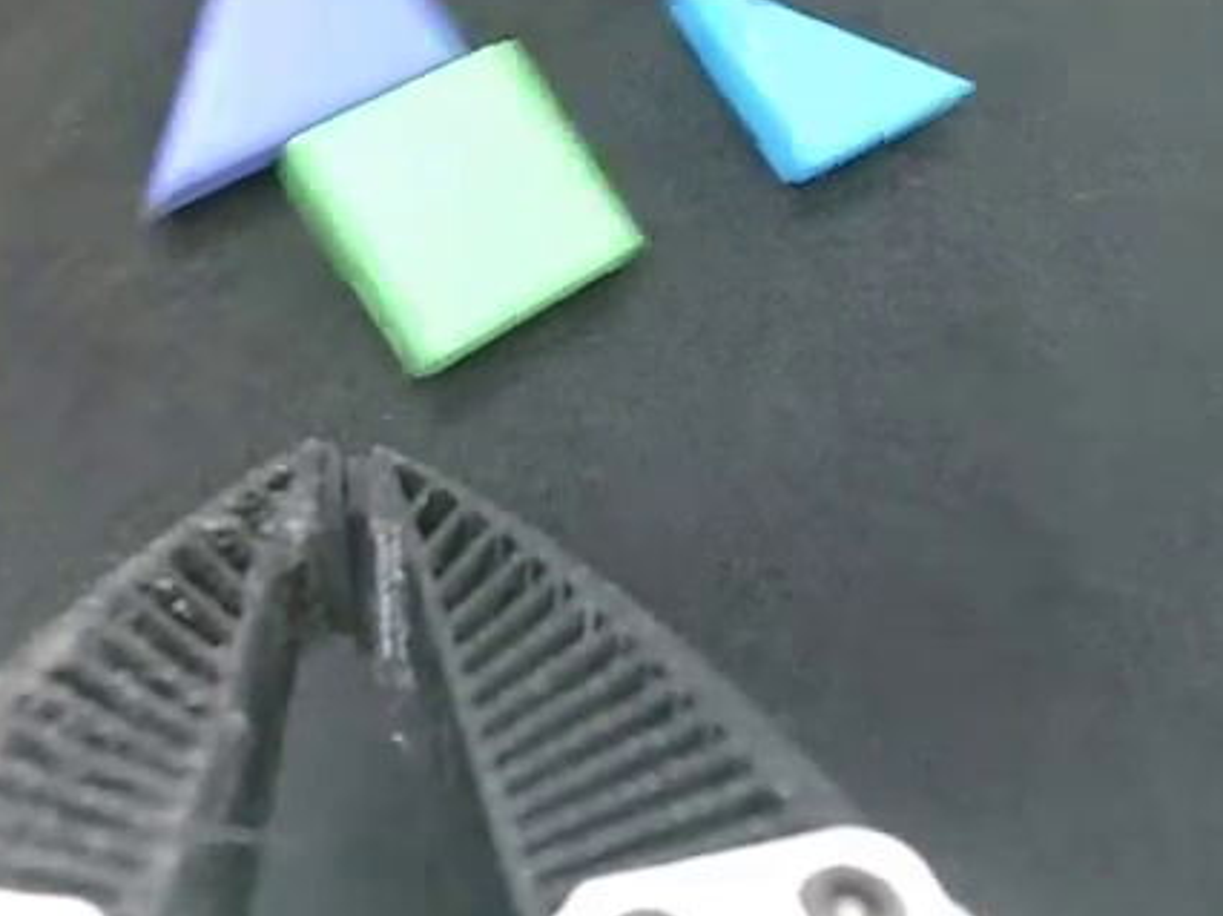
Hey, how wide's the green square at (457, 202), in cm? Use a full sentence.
To grasp the green square at (457, 202), the gripper must open about 3.8 cm.
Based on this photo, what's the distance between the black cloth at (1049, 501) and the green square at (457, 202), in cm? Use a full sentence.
Going straight from the black cloth at (1049, 501) to the green square at (457, 202) covers 9.8 cm.
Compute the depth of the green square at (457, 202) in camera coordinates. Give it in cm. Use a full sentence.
The estimated depth of the green square at (457, 202) from the camera is 17.2 cm.
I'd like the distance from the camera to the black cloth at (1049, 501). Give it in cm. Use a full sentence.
From where the picture was taken, the black cloth at (1049, 501) is about 19.1 cm away.
